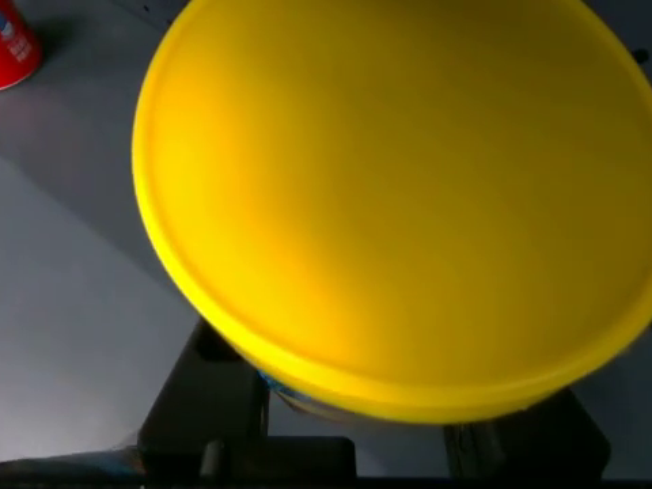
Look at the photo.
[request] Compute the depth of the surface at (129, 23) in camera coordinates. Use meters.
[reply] 0.341 meters
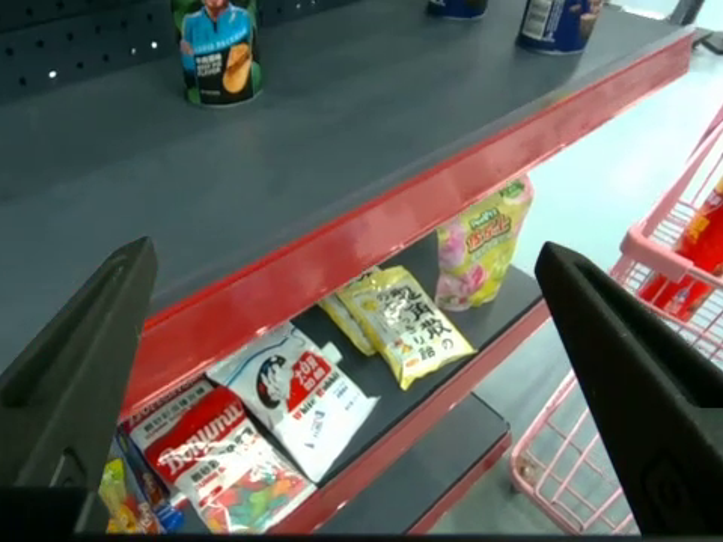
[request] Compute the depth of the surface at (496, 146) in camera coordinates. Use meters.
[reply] 0.382 meters
